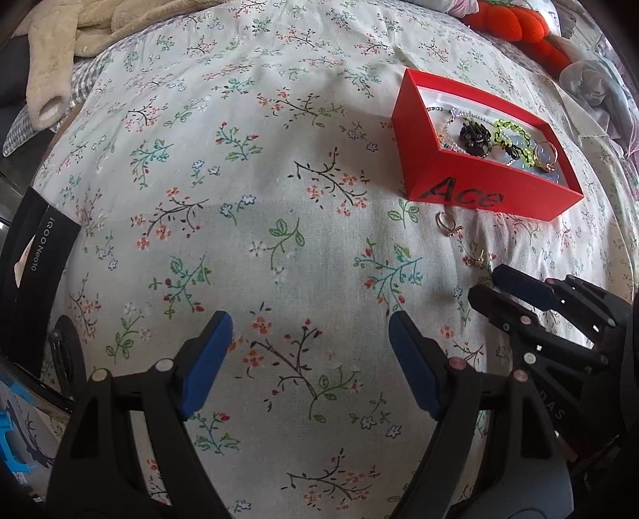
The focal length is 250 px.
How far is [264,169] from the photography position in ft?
0.54

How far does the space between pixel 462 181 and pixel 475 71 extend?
1.136 ft

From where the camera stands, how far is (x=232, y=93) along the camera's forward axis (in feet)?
0.65

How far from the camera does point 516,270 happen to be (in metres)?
0.13

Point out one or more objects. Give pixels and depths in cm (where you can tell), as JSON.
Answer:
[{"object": "black phone box", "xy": [29, 272]}, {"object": "ring", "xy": [447, 225]}, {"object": "earring", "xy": [476, 258], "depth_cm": 15.3}]

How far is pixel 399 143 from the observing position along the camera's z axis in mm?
179

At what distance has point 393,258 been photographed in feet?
0.49

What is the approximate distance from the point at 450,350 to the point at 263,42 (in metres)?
0.43

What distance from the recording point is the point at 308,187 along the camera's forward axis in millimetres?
159

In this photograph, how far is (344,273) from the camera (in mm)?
148

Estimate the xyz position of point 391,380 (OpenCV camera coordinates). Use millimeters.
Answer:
(48, 74, 123)

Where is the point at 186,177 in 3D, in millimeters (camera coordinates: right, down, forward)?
(-92, -56, 164)

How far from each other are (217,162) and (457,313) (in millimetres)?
204

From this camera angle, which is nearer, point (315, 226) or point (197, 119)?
point (315, 226)

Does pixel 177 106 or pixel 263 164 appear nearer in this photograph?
pixel 263 164

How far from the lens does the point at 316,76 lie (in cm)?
21.2

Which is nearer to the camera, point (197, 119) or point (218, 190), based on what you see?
point (218, 190)

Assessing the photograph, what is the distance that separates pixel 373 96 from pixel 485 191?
0.14 m
